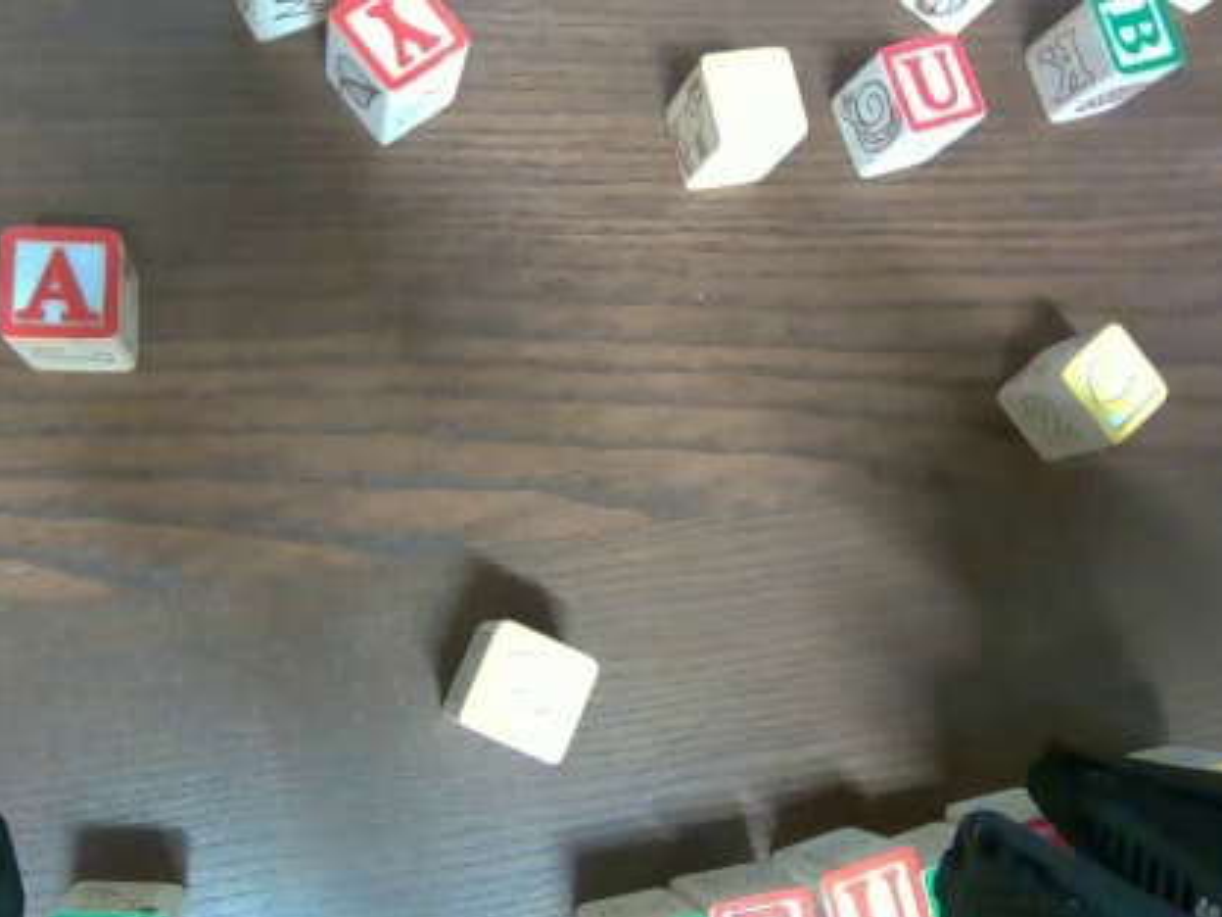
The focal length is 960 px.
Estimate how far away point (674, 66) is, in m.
0.32
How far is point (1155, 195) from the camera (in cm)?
35.1
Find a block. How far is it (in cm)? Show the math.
Pixel: (527, 674)
Endpoints: (462, 662), (580, 715)
Span in pixels = √((580 - 462)² + (715 - 662)²) = 129 px
Physical span ≈ 3.5 cm
Depth = focal length · physical span / span in pixels = 960 · 3.5 / 129 = 26.0 cm
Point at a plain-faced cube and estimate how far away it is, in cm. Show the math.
Pixel: (735, 116)
Endpoints: (723, 54), (751, 181)
Span in pixels = √((751 - 723)² + (181 - 54)²) = 130 px
Physical span ≈ 4.0 cm
Depth = focal length · physical span / span in pixels = 960 · 4.0 / 130 = 29.5 cm
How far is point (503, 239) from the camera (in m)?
0.30
